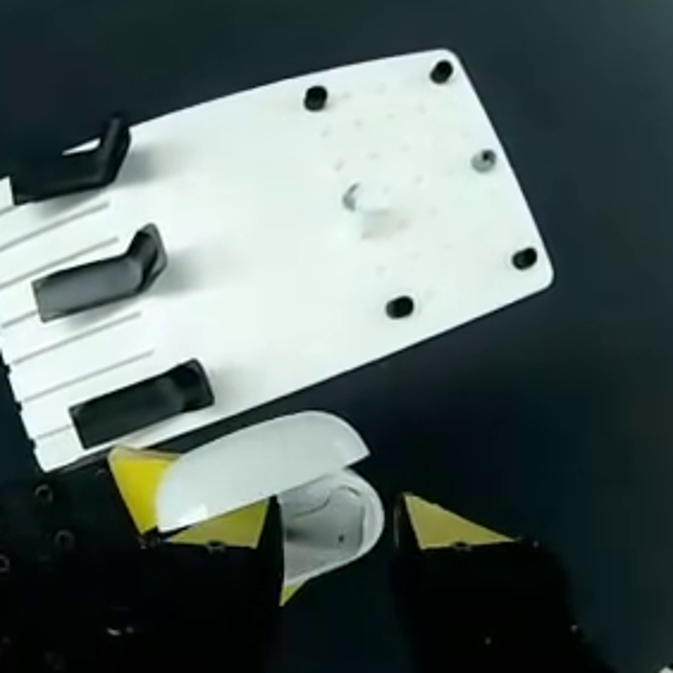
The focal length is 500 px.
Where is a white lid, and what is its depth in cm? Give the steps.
Location: (268, 459)
Edge pixels: (242, 429), (266, 497)
Size in the image = √((266 − 242)² + (497 − 429)²) = 72 px
Real size ≈ 1.5 cm
Depth = focal length × real size / size in the image = 500 × 1.5 / 72 = 10.4 cm
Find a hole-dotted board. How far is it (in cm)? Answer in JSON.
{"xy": [299, 215], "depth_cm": 25.1}
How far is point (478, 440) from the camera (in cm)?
26.4
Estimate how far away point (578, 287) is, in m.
0.287
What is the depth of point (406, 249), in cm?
26.0
